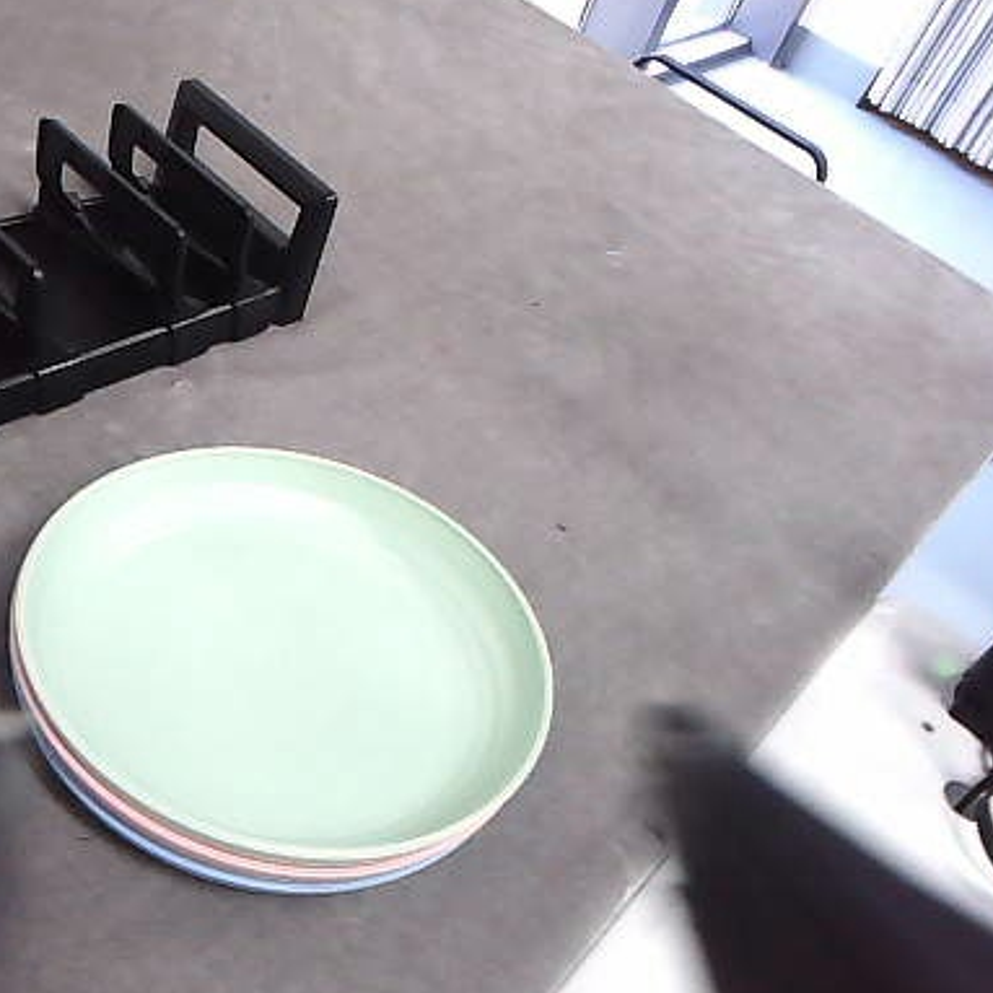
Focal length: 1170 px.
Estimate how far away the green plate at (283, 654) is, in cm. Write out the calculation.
Real size: about 20.6 cm
Edge pixels: (30, 552), (538, 755)
Size in the image = sqrt((538 - 30)^2 + (755 - 552)^2) = 547 px
Distance = focal length * real size / size in the image = 1170 * 20.6 / 547 = 44.1 cm
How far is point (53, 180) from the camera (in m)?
0.624
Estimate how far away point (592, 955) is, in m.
0.429
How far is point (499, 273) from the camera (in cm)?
74.0
